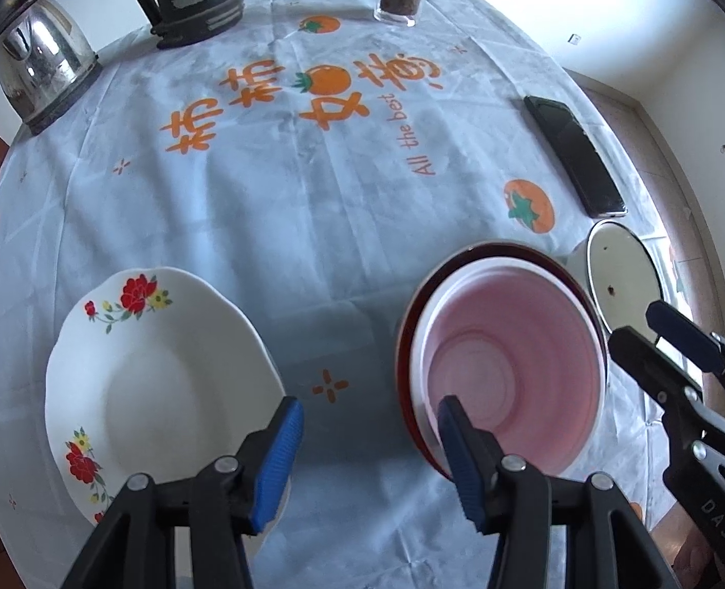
Measured from the camera, point column 349, row 518 is 0.158 meters away.
The distance from the camera to point column 321, row 543 is 0.152 meters.
Seen from the camera, point column 501, row 391 lies further off than point column 201, row 488 by about 0.113 meters.
The distance from point column 321, row 543 to point column 201, row 488 is 0.143 meters.
